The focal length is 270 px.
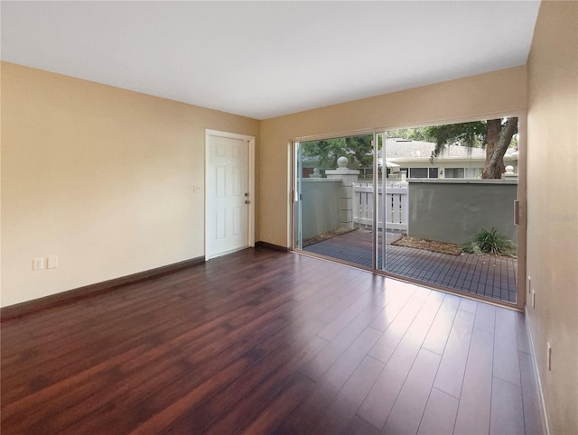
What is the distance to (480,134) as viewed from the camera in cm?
421

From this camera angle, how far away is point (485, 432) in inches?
53.7

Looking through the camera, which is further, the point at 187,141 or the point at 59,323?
the point at 187,141

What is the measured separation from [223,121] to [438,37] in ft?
10.8

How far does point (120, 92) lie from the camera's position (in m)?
3.28

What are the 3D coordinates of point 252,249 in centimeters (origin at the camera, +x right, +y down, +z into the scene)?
(-70, 61, 510)

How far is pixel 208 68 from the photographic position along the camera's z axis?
9.00 ft

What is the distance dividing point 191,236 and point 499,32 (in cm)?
418

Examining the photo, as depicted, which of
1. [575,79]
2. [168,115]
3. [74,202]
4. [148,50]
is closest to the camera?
[575,79]

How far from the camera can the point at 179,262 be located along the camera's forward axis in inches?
159

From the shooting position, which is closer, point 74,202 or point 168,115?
point 74,202

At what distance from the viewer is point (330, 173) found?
15.1 ft

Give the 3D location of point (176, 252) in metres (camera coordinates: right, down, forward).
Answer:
(-1.68, 0.52, 3.99)

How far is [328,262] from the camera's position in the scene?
426 cm

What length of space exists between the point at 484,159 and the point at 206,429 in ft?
16.7

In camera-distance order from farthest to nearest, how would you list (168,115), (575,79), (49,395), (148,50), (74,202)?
(168,115) > (74,202) > (148,50) > (49,395) > (575,79)

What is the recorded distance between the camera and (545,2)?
1604mm

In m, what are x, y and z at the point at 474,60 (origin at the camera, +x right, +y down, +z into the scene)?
(1.76, -1.50, 2.54)

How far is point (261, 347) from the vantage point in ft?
6.81

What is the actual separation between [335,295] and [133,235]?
2.69m

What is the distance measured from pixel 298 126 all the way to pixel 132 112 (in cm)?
247

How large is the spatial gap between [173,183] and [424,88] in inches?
139
